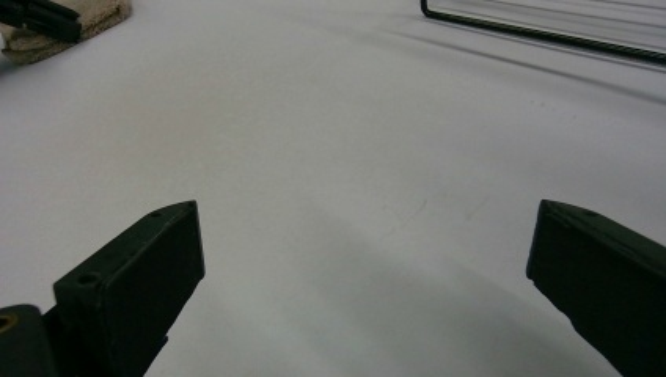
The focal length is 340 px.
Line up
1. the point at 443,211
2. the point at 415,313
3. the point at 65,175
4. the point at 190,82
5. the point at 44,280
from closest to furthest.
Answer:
the point at 415,313
the point at 443,211
the point at 44,280
the point at 65,175
the point at 190,82

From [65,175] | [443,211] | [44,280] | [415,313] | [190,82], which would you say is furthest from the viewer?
[190,82]

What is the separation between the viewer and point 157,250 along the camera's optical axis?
0.071m

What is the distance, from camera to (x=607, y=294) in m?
0.067

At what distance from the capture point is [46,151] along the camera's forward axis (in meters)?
0.241

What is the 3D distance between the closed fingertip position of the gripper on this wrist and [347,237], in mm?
37

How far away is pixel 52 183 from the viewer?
0.712ft

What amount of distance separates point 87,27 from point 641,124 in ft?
1.519

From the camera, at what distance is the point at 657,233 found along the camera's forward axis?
0.119 m

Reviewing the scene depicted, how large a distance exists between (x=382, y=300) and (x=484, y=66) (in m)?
0.146

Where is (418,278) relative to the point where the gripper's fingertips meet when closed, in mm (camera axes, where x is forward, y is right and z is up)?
(16, 24, -28)

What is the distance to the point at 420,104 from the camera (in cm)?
18.6

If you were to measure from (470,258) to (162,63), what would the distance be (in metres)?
0.279

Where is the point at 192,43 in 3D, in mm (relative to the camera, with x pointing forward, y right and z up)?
(292, -120, 125)

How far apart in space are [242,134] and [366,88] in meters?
0.079

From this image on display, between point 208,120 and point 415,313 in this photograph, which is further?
point 208,120

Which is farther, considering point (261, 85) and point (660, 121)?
point (261, 85)

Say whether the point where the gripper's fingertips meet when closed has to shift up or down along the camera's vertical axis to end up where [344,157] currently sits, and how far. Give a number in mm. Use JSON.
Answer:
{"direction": "up", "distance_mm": 22}

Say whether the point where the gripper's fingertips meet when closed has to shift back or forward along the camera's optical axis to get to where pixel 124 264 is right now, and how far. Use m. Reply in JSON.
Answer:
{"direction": "back", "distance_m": 0.051}

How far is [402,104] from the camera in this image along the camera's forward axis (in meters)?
0.189

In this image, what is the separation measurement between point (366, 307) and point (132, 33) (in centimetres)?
35.7

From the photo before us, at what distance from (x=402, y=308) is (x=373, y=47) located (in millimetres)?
173

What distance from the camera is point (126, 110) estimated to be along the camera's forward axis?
25.1 cm

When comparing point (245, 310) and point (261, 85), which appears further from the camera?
point (261, 85)

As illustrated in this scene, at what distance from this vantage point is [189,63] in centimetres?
27.2

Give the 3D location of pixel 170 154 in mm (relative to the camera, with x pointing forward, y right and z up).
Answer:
(207, -99, 20)

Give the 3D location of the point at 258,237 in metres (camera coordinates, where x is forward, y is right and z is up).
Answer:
(0.156, -0.034, -0.023)
